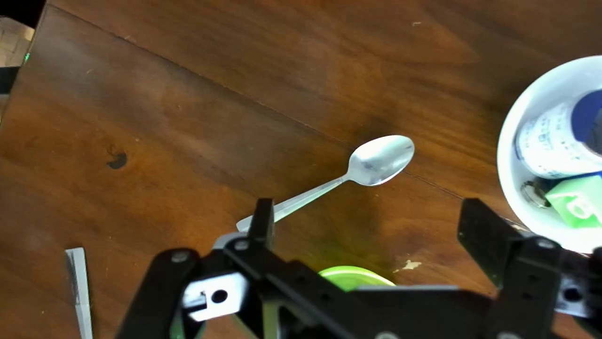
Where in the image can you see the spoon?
(371, 165)

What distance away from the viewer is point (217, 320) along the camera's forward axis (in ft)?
1.00

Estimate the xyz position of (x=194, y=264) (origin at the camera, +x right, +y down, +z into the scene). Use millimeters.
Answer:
(-33, 28, 104)

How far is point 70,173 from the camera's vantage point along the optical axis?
0.31 meters

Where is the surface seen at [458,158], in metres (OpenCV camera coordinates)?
(0.126, -0.011, 0.281)

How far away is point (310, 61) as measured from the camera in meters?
0.29

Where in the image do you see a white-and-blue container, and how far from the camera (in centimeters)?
(555, 141), 22.6 centimeters

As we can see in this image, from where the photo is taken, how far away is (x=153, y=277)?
0.10 meters

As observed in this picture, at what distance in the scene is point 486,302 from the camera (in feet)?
0.29

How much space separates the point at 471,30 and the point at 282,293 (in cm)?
27.4

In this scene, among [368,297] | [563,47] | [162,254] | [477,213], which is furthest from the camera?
[563,47]

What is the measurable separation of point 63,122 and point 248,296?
28.6 centimetres

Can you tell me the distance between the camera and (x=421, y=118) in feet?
0.92

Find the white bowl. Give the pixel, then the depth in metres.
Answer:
[512, 127], 0.251 metres

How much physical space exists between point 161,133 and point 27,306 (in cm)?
20.6

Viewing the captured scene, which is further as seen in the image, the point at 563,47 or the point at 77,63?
the point at 77,63

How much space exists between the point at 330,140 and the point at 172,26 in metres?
0.17

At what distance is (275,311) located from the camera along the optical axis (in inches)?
3.77

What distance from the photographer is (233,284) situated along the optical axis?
0.11 metres

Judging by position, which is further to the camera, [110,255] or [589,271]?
[110,255]
